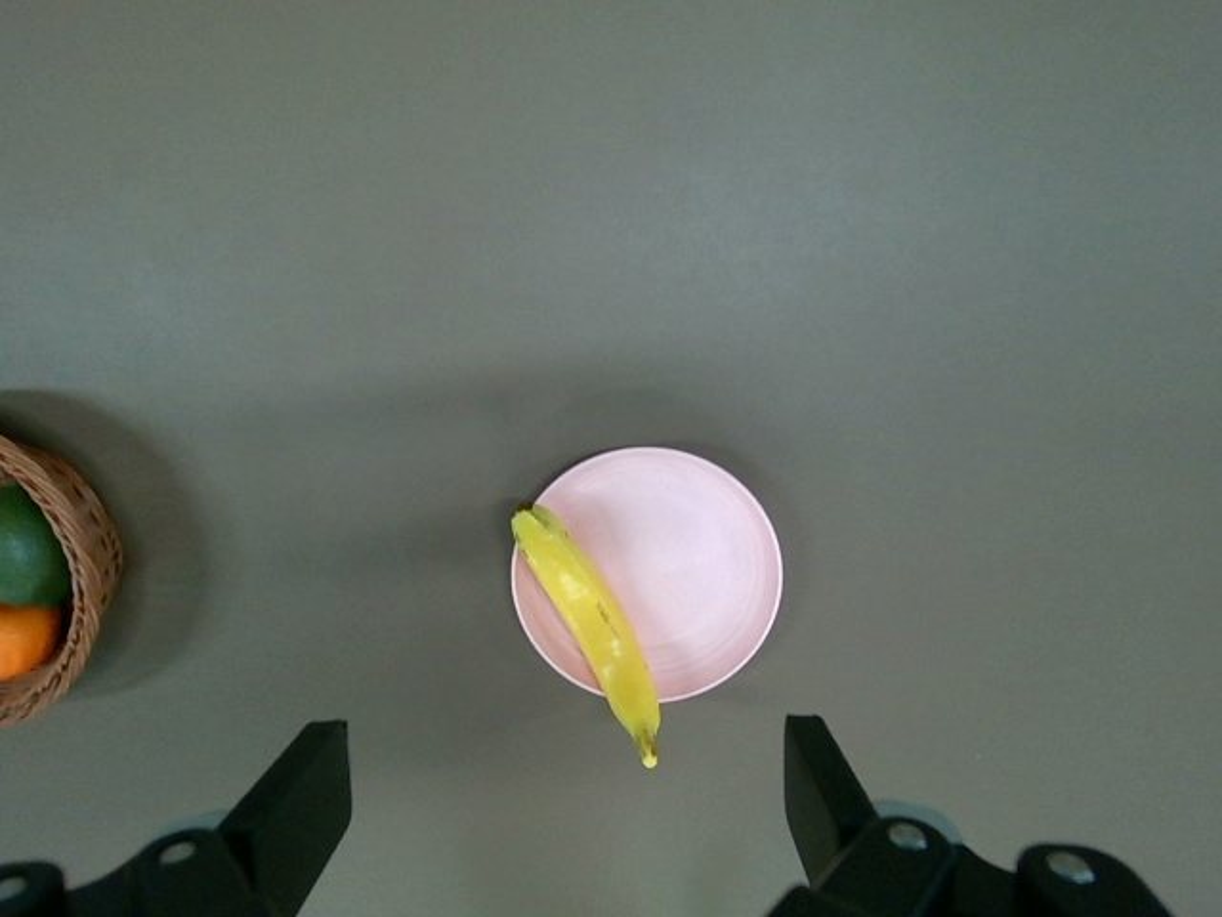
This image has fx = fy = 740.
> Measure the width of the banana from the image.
3.8 centimetres.
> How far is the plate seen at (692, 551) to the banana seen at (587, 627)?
9.6 centimetres.
